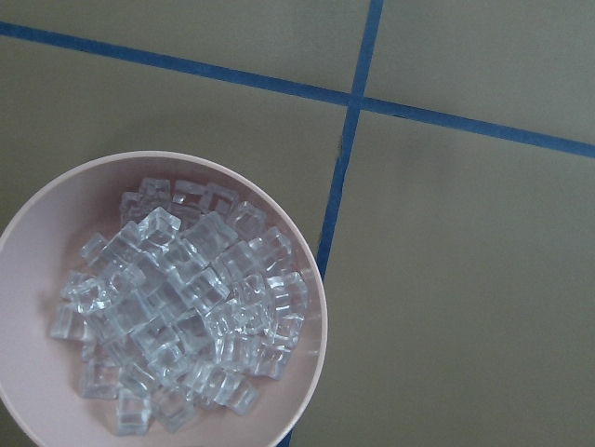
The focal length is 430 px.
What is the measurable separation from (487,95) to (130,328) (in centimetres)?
31.5

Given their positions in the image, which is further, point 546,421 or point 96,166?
point 546,421

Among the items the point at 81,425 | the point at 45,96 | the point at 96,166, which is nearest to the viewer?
the point at 96,166

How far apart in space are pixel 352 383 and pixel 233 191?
0.611 ft

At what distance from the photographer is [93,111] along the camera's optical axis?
0.334 meters

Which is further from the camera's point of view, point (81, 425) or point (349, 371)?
point (349, 371)

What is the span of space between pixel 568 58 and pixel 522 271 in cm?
17.1

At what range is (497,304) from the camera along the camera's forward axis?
0.347m

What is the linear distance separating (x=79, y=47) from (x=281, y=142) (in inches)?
6.75

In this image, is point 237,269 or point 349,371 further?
point 349,371

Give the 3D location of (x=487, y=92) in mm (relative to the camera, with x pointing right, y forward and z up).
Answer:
(148, 336, 101)

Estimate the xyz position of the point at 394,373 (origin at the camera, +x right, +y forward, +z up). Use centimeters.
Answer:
(7.8, 35.0, -12.3)

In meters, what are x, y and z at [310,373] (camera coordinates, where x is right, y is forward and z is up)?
(0.008, 0.263, -0.093)

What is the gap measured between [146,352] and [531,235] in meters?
0.304

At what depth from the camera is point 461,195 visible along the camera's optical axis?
0.341 meters

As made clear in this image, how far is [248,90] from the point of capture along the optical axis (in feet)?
1.096

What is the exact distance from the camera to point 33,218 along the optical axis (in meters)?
0.252

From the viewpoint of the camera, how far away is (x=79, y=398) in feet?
0.961

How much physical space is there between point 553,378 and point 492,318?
0.073 metres

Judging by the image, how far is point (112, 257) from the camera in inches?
11.44

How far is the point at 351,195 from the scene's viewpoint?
340 mm

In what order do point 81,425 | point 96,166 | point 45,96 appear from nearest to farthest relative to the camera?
point 96,166
point 81,425
point 45,96

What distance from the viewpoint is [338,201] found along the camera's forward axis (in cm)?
34.0
